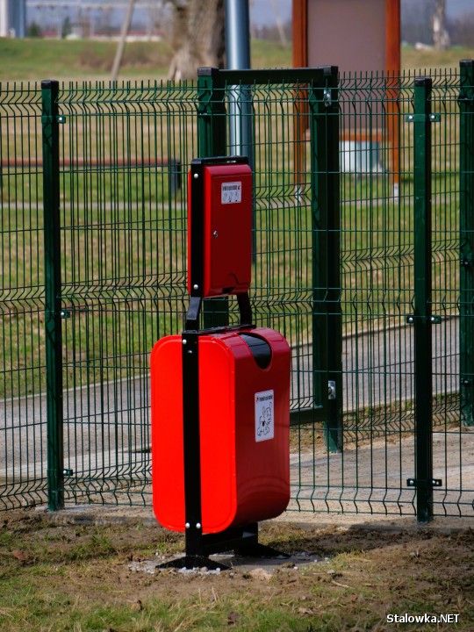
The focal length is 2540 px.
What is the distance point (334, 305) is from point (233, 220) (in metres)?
4.65

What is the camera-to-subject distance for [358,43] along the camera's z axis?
39344 millimetres

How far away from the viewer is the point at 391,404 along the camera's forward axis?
19.8 metres

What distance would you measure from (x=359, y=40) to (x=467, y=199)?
21.0 m

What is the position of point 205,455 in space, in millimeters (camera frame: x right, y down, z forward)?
(-152, 679, 12375)

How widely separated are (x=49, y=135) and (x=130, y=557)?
2.93m

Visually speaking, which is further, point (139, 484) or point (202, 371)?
point (139, 484)

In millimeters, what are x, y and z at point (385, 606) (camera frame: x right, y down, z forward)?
(683, 1331, 11633)

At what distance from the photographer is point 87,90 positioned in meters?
14.9

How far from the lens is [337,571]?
41.5 ft

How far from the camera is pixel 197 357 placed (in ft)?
40.2

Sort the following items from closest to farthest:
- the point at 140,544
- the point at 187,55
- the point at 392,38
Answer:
the point at 140,544, the point at 392,38, the point at 187,55

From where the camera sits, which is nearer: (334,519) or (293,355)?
(334,519)

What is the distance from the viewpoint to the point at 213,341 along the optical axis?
12172 mm

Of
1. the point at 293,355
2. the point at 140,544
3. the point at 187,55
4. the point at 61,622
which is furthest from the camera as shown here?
the point at 187,55

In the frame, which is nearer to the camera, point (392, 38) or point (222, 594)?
point (222, 594)

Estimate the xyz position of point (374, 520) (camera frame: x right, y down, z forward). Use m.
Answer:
(0.78, 1.16, 14.35)

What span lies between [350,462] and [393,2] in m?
23.5

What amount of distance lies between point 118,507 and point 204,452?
2.91 meters

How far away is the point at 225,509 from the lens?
12344mm

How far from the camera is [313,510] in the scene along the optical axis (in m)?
14.7

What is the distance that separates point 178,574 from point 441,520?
7.19ft

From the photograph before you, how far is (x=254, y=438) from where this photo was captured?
12.5 metres
